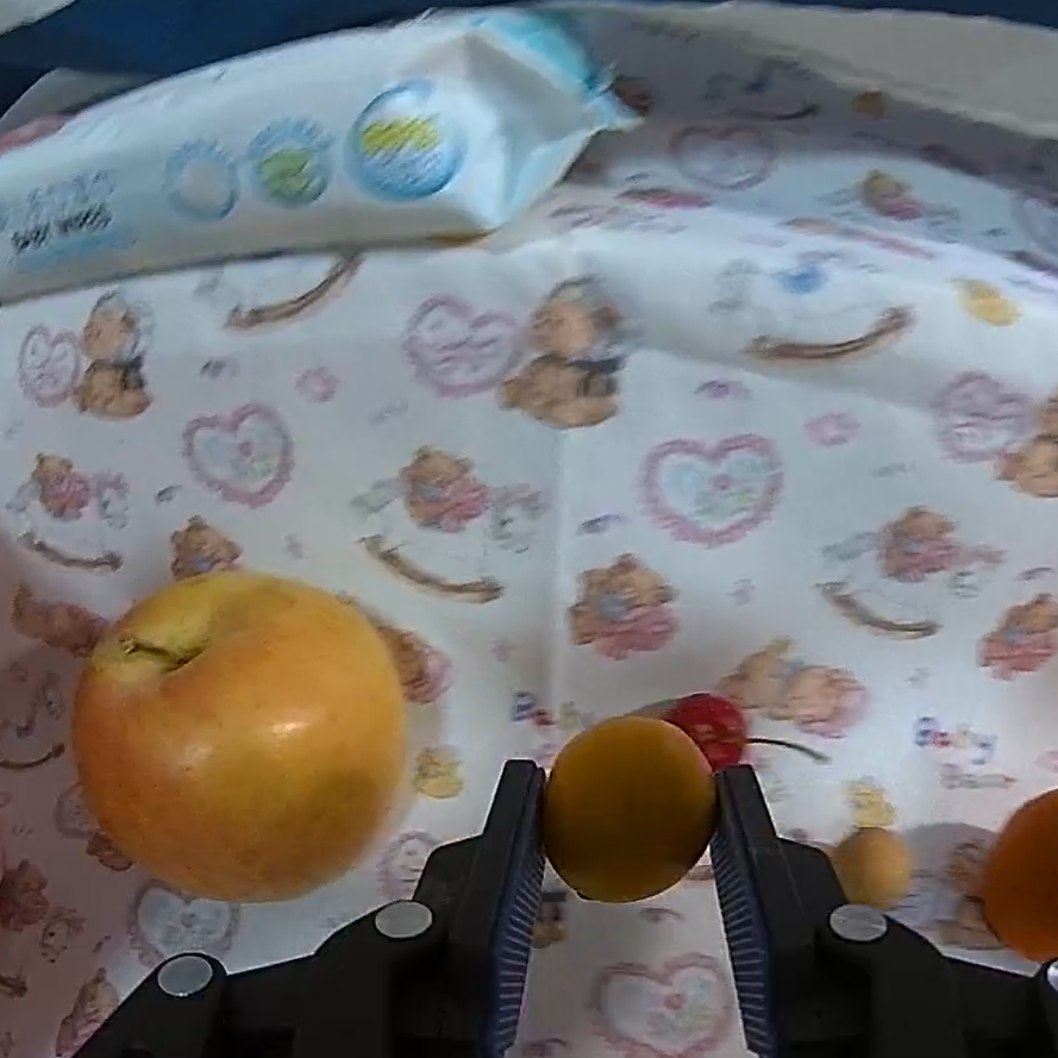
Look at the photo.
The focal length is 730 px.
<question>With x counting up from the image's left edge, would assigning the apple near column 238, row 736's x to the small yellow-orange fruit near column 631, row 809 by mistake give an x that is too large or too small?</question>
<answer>too small</answer>
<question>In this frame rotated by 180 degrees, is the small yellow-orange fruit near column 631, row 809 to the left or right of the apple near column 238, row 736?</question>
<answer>left</answer>
